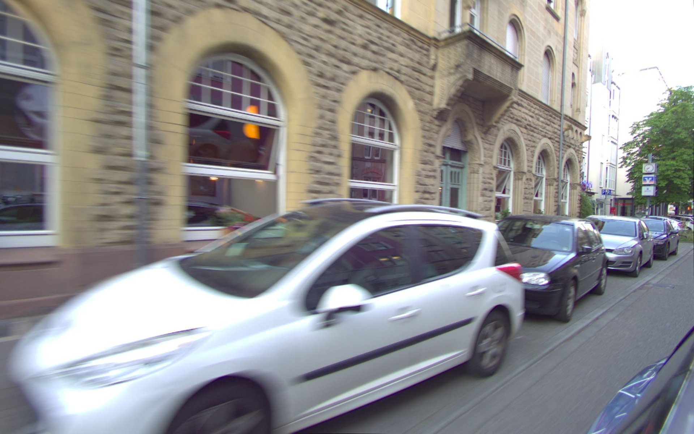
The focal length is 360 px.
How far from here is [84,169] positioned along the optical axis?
4.38 m

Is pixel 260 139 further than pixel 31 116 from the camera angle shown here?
Yes

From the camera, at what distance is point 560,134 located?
50.2 feet

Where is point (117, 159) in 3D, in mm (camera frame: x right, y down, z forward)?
(-2879, -654, 4588)

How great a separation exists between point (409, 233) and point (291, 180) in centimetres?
396

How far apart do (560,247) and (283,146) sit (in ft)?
16.1

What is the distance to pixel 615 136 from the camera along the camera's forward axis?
3862 centimetres

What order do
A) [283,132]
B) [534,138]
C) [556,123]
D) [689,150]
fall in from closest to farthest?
[283,132] < [534,138] < [556,123] < [689,150]

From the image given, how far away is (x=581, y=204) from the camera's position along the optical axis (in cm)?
1772

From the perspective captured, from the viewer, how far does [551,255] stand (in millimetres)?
5147

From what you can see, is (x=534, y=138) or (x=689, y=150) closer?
(x=534, y=138)

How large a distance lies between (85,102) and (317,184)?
3612 mm

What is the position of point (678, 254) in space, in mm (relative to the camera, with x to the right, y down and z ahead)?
(13075, 1575, 13963)

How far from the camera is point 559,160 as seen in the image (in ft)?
50.7

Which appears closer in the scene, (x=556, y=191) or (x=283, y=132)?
(x=283, y=132)

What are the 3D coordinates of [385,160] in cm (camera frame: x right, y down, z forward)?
(108, -127, 904)

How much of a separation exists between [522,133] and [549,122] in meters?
2.78

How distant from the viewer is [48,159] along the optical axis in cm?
443

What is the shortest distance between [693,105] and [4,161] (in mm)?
36368

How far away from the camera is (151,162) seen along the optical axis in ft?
15.9

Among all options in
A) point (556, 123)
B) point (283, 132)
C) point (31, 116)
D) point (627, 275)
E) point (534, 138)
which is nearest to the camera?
point (31, 116)

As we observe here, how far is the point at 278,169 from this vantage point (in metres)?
6.94

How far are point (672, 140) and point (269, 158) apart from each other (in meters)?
32.9
